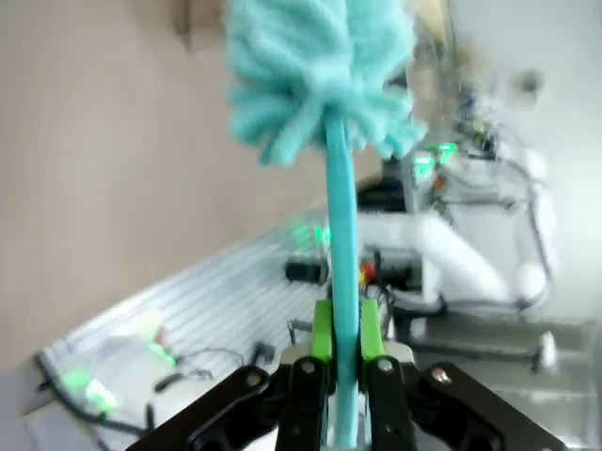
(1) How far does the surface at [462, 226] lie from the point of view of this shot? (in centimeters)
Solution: Around 333.5 cm.
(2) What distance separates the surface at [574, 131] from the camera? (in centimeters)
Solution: Around 245.1 cm.
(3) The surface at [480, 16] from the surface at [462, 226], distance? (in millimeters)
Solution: Around 2238 mm.
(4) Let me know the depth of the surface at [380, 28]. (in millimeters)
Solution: Around 120 mm.
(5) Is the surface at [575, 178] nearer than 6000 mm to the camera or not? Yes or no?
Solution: Yes.
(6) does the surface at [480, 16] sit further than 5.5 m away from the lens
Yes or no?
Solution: No.
